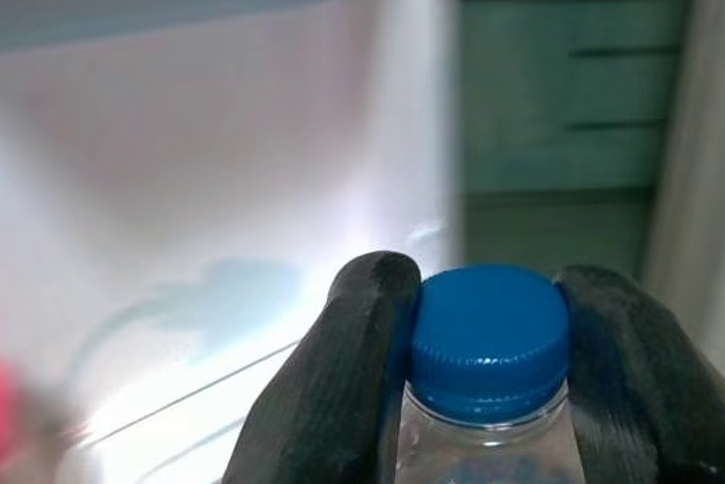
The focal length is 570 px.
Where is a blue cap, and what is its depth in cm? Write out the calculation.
Position in the image: (488, 329)
Endpoints: (412, 345), (567, 345)
Size in the image = 567 - 412 = 155 px
True size ~ 2.3 cm
Depth = focal length * true size / size in the image = 570 * 2.3 / 155 = 8.5 cm
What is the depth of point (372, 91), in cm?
31.3
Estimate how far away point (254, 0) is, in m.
0.263
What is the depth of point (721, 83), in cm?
87.4
